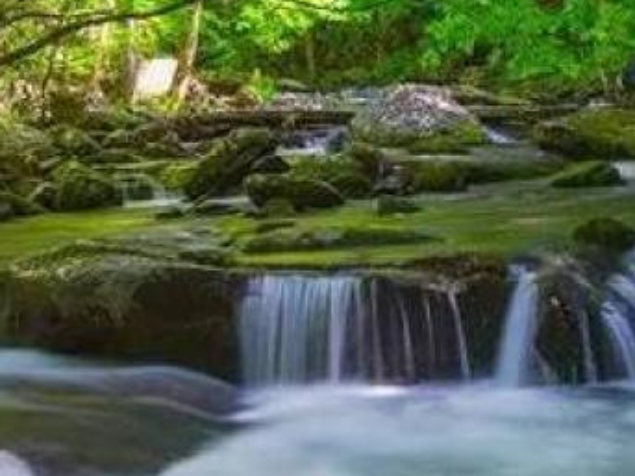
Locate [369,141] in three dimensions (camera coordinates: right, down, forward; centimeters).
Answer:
(65, -120, 1712)

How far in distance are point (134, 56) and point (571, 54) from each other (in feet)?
33.2

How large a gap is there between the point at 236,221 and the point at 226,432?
14.9 feet

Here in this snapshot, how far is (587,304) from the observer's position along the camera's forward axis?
7.69m

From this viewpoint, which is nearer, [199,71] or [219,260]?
[219,260]

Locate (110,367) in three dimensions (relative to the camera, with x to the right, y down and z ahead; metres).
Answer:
(-1.15, 0.72, 7.55)

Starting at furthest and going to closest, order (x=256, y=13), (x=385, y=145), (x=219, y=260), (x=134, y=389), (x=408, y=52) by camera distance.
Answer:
(x=408, y=52), (x=256, y=13), (x=385, y=145), (x=219, y=260), (x=134, y=389)

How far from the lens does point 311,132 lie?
63.5ft

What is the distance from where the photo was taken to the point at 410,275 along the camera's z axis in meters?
7.84

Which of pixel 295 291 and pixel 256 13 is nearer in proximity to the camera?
pixel 295 291

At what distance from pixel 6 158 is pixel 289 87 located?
18.8 metres

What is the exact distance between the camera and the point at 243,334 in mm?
7732

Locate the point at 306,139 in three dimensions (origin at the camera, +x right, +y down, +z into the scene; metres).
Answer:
(-0.15, -1.32, 18.41)

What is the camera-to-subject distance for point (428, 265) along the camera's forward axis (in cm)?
794

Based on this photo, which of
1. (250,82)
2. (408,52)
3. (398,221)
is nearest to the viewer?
(398,221)

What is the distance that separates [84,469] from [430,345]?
2.40 metres

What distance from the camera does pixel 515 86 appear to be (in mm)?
30001

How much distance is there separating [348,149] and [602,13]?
505cm

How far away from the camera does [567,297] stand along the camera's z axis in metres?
7.69

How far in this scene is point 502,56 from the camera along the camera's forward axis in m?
27.4

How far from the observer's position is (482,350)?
24.8 feet

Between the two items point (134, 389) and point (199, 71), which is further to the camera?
point (199, 71)

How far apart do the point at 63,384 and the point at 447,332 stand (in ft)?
6.98
